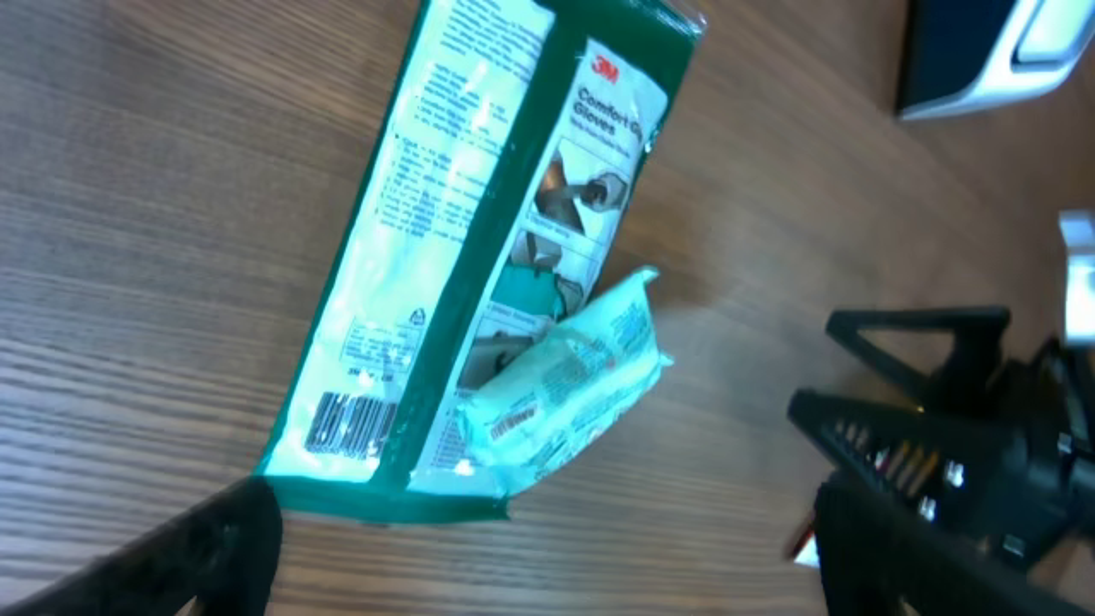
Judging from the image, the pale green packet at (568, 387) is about 4.4 inches long.
